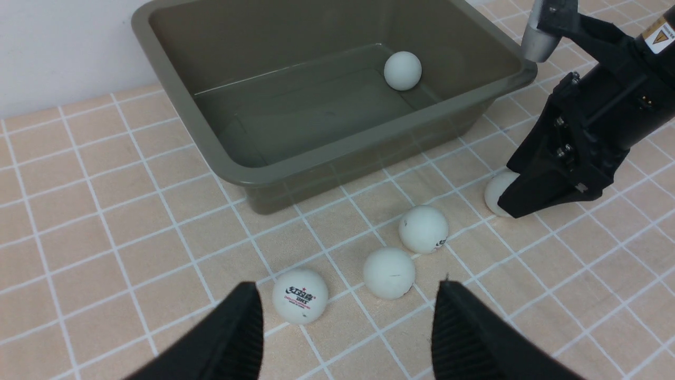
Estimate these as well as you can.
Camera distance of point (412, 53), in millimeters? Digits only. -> 547
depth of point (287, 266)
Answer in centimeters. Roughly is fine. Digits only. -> 37
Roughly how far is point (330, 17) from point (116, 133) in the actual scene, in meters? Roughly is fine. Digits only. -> 0.25
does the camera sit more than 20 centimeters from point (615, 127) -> Yes.
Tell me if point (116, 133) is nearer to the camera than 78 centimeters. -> Yes.
